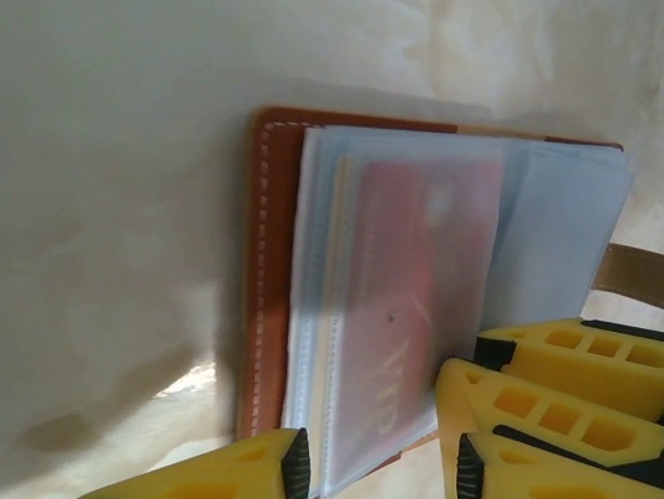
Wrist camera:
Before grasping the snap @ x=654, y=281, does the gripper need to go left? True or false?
False.
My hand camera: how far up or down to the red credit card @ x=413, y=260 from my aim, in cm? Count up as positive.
2.2
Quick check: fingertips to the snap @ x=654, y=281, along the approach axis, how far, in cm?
10.0
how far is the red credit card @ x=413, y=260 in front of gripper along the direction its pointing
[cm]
4.2
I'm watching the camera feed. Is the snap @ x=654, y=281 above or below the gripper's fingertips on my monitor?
Above.
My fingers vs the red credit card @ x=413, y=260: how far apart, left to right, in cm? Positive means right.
0.7
